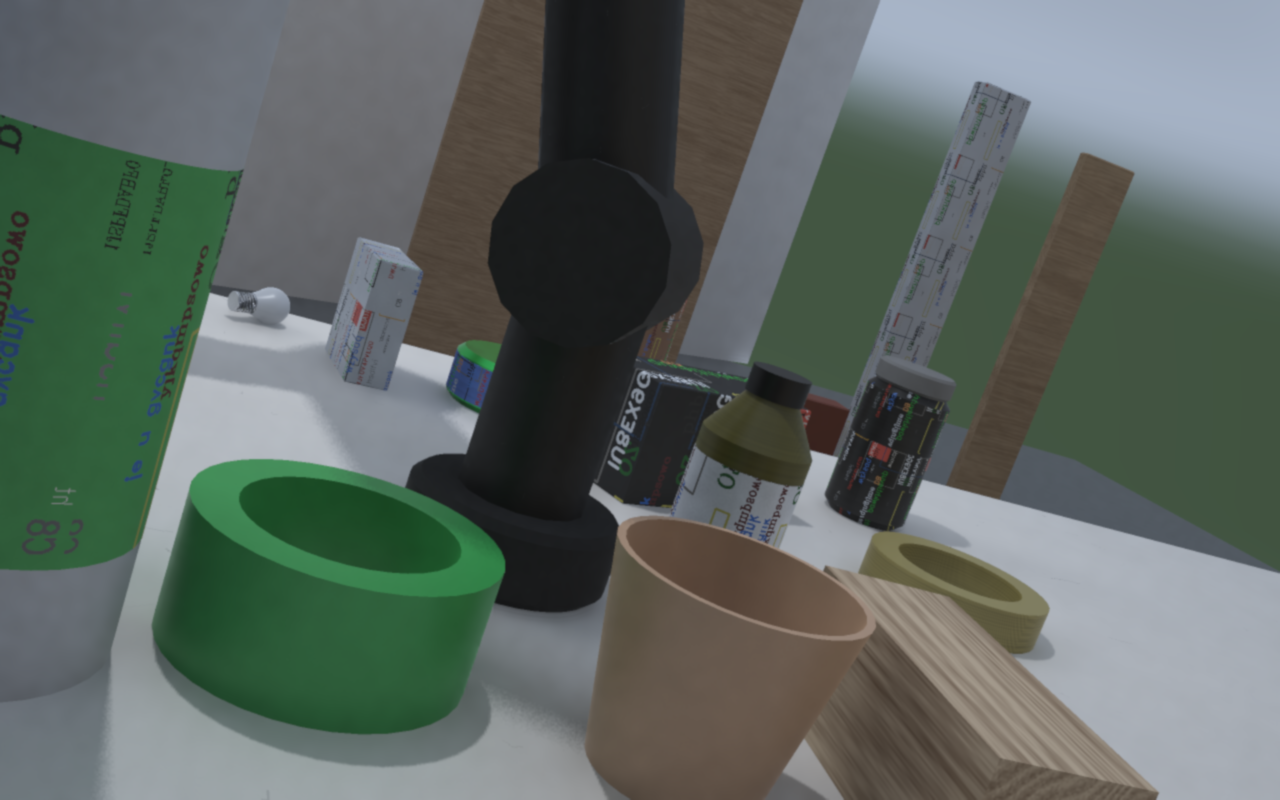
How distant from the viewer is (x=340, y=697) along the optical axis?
0.386m

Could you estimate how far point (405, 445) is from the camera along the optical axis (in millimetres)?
702

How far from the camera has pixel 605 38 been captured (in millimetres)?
505

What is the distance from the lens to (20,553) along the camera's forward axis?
334 mm

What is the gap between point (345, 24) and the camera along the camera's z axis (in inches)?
147.33

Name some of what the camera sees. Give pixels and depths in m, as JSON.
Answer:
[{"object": "block", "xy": [954, 715], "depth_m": 0.413}]

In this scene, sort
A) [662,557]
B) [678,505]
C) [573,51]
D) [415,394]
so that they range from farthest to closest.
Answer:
[415,394] > [678,505] > [573,51] > [662,557]

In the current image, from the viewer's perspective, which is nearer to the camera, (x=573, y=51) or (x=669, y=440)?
(x=573, y=51)

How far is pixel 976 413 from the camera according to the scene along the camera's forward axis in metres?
3.902

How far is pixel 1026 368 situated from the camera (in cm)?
387.6

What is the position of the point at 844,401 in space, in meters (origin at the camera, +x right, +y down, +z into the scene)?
(0.938, 0.007, 5.813)

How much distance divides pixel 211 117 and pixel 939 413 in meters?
0.633

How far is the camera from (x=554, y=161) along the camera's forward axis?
0.520m

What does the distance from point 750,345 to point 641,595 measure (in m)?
5.531

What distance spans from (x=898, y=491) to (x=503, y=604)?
42.1 centimetres

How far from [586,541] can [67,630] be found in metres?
0.229

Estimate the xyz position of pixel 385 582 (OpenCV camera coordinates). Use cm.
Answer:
(-7.8, 5.6, 38.8)

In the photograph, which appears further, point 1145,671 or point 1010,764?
point 1145,671
